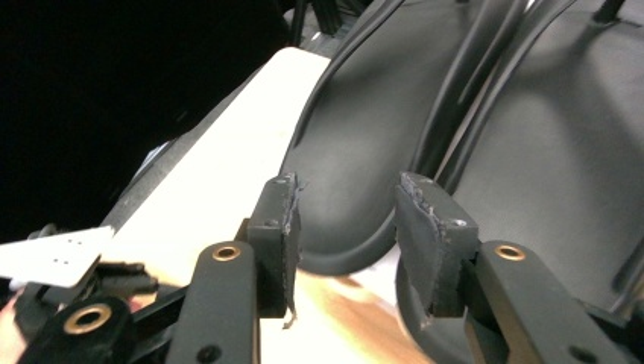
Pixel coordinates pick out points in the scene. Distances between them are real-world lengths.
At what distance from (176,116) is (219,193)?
3.084 ft

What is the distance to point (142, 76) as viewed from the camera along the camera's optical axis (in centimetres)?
110.9

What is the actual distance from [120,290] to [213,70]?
3.639 ft

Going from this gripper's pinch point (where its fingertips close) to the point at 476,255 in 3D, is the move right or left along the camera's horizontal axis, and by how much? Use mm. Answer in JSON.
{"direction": "right", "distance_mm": 26}

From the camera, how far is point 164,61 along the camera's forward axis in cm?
112.9

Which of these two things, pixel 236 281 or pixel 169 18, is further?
pixel 169 18

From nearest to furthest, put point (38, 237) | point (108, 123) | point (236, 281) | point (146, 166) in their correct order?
point (236, 281), point (38, 237), point (108, 123), point (146, 166)

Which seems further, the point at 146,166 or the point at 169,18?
the point at 146,166

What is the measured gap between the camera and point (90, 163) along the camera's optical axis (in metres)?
1.15

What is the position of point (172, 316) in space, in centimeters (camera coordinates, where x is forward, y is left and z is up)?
(6.7, 3.0, -2.7)

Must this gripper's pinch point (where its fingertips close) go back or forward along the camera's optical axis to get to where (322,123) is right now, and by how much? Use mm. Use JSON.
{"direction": "forward", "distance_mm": 131}

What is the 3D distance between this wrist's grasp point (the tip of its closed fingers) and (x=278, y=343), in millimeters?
299

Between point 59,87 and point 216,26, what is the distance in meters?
0.53

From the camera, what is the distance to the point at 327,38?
1.58 meters

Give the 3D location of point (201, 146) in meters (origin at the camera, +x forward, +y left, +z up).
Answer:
(0.527, 0.192, 0.056)

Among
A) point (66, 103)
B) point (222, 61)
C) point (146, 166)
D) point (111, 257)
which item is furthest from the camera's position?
point (146, 166)

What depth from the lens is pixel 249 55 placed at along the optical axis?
1.34 m

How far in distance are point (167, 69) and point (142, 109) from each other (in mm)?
175

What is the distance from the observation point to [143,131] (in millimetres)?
1227

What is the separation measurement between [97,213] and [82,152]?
0.885 feet

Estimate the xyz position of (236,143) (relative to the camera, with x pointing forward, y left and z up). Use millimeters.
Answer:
(508, 131, 59)

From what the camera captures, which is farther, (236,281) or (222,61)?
(222,61)

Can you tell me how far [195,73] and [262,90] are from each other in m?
0.81

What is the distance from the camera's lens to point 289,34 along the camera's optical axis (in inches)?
56.11

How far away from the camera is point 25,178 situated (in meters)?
1.02

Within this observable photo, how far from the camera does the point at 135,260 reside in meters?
0.46

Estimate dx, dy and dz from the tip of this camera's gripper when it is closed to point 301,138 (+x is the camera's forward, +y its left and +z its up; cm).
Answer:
(13.2, 2.3, 3.8)
